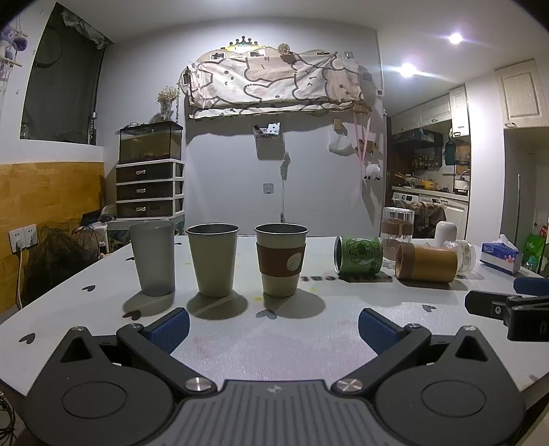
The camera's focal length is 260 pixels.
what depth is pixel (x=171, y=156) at 109.0cm
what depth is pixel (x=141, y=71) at 109.0cm
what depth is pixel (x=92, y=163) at 112.0cm
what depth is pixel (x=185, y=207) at 133.0cm
